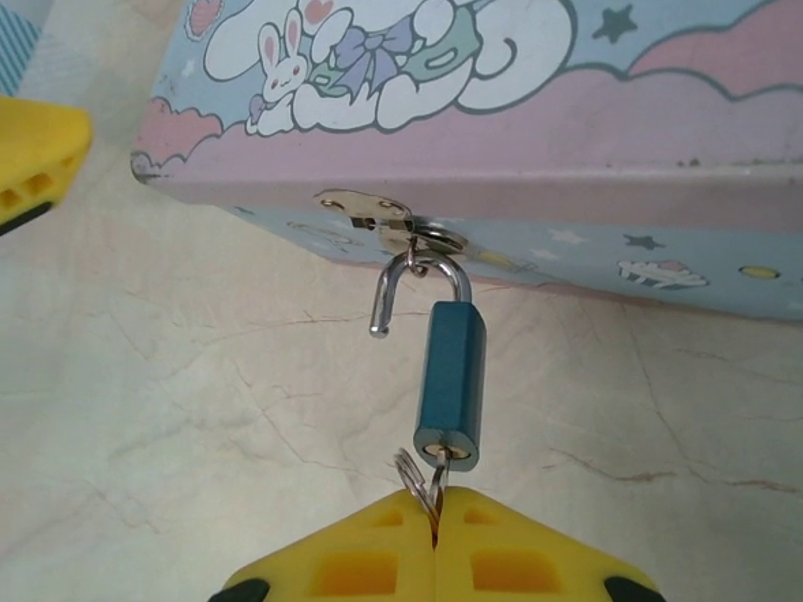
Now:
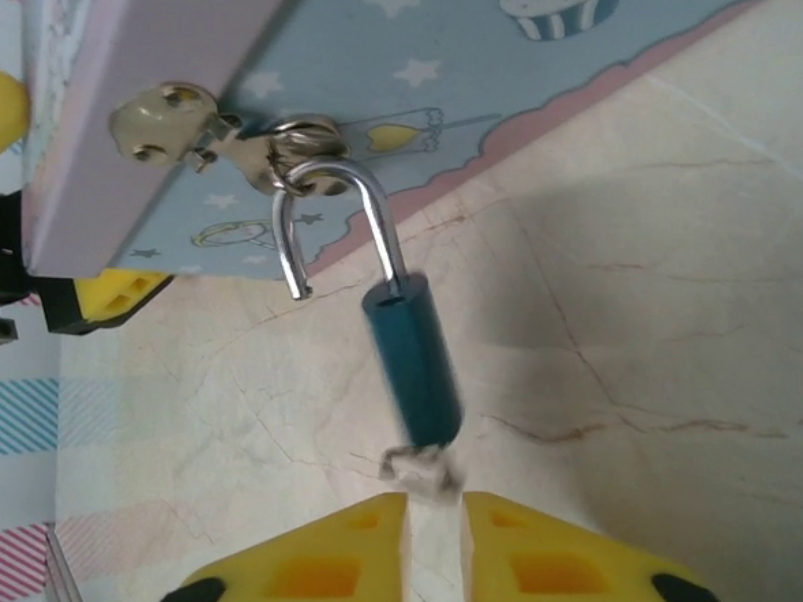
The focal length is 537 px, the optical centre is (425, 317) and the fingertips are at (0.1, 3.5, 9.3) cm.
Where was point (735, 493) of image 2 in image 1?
[780, 538]
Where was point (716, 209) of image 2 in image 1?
[794, 332]
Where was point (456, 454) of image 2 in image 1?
[517, 478]
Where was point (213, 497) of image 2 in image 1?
[171, 485]
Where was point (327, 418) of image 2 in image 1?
[363, 427]
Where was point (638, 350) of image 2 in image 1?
[714, 421]
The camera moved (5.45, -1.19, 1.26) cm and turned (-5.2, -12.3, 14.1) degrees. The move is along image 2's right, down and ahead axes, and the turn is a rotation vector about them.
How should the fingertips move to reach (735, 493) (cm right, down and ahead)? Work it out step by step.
In image 1: (780, 538)
Lens distortion: small
Corrected for the turn = (780, 538) rotated by (5.2, 12.3, -14.1) degrees = (1010, 398)
Disparity in x = 1010 - 735 = 275 px
Pixels from centre = 1010 - 425 = 585 px
Depth = (focal length * move right - pixels from centre * move ahead) / disparity = (537 * 5.45 - 585 * 1.26) / 275 = (2926.65 - 737.1) / 275 = 2189.55 / 275 = 8.0 cm
Right of the camera = (x - centre x) * depth / focal length = (735 - 425) * 8.0 / 537 = 4.6 cm
Down from the camera = (y - centre y) * depth / focal length = (493 - 317) * 8.0 / 537 = 2.6 cm
From the fingertips = (right, down, depth) - fingertips = (4.6, 2.6, 8.0) - (0.1, 3.5, 9.3) = (4.5, -0.9, -1.3) cm
Would closing now pinch that exact spot? maybe
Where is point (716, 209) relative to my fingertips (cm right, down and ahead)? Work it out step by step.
In image 1: (794, 332)
Lens distortion: small
Corrected for the turn = (794, 332) rotated by (5.2, 12.3, -14.1) degrees = (985, 155)
Disparity in x = 985 - 716 = 269 px
Pixels from centre = 985 - 425 = 560 px
Depth = (focal length * move right - pixels from centre * move ahead) / disparity = (537 * 5.45 - 560 * 1.26) / 269 = (2926.65 - 705.6) / 269 = 2221.05 / 269 = 8.3 cm
Right of the camera = (x - centre x) * depth / focal length = (716 - 425) * 8.3 / 537 = 4.5 cm
Down from the camera = (y - centre y) * depth / focal length = (209 - 317) * 8.3 / 537 = -1.7 cm
From the fingertips = (right, down, depth) - fingertips = (4.5, -1.7, 8.3) - (0.1, 3.5, 9.3) = (4.4, -5.2, -1.0) cm
Would closing now pinch that exact spot? no
